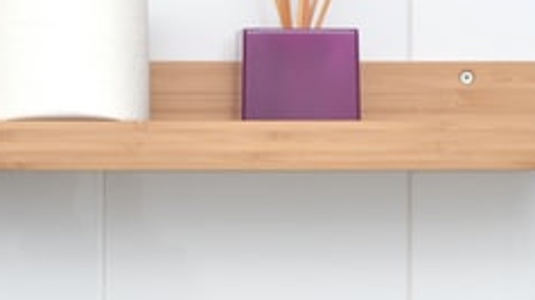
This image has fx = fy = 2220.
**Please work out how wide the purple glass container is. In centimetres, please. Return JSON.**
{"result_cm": 7}

